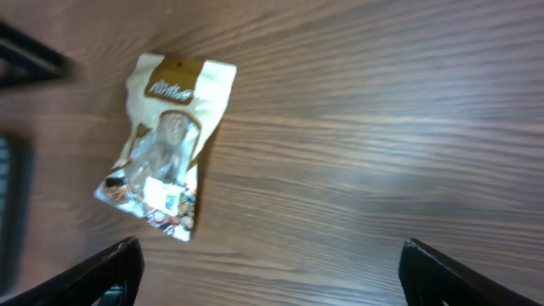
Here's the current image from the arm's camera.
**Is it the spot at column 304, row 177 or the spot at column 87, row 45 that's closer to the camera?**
That would be the spot at column 304, row 177.

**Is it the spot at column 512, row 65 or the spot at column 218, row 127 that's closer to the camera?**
That would be the spot at column 512, row 65.

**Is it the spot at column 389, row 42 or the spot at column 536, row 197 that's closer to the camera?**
That would be the spot at column 536, row 197.

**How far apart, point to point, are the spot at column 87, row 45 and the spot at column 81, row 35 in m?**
Estimated: 0.030 meters.

